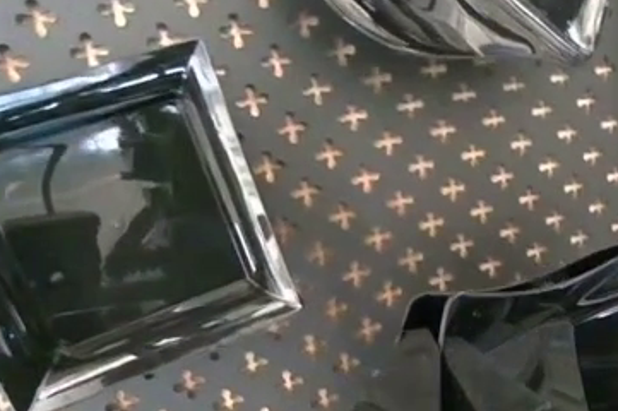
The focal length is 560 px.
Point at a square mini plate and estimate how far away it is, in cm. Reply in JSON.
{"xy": [74, 189], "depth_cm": 12.3}
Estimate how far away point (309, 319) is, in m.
0.148
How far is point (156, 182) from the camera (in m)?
0.127
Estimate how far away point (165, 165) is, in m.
0.127
